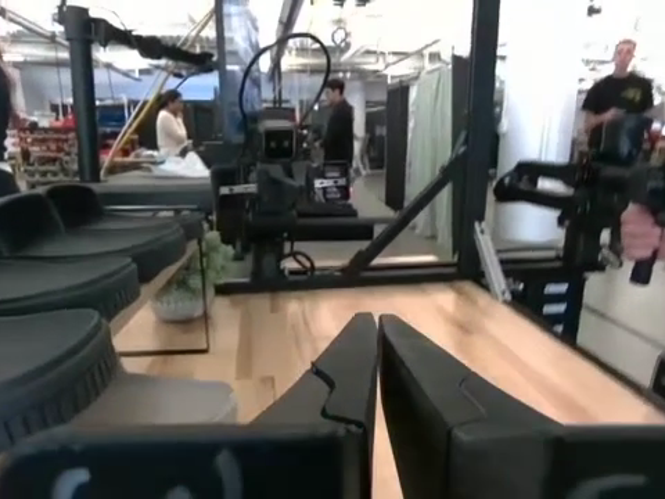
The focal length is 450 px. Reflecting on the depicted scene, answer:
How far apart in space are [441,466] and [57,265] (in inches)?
11.75

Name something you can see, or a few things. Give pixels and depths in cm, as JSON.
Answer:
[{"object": "dark slides", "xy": [2, 277], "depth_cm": 26.9}]

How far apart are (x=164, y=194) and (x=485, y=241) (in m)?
0.751

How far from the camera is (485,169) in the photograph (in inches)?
28.81

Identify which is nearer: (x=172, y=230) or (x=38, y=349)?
(x=38, y=349)

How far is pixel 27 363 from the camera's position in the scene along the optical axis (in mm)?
160

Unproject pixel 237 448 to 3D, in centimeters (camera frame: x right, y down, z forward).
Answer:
(-0.7, 1.6, 3.5)

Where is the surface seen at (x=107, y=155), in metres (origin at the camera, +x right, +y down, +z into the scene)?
(-0.629, -0.262, 1.256)

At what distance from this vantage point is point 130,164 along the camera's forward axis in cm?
133.9

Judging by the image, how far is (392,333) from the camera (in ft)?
0.300

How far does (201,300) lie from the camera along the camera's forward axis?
55.1 cm

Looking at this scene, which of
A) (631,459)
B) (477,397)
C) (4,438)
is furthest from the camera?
(4,438)

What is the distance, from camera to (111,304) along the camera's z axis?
0.255 m

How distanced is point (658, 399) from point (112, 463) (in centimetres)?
48.1

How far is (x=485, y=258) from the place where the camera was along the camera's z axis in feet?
2.253

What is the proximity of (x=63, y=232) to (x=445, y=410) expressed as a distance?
433mm

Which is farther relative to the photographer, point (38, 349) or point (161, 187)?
point (161, 187)

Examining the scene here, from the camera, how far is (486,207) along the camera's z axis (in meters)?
0.749
